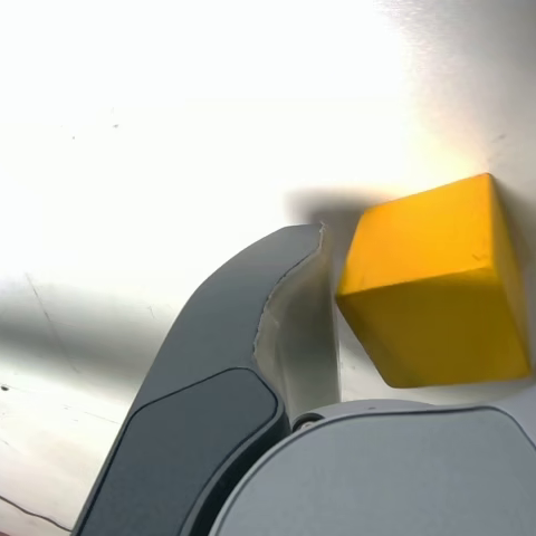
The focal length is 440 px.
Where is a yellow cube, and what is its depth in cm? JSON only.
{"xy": [441, 285], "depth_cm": 9.9}
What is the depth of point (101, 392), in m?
0.284
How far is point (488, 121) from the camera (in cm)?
11.1
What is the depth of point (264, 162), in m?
0.137
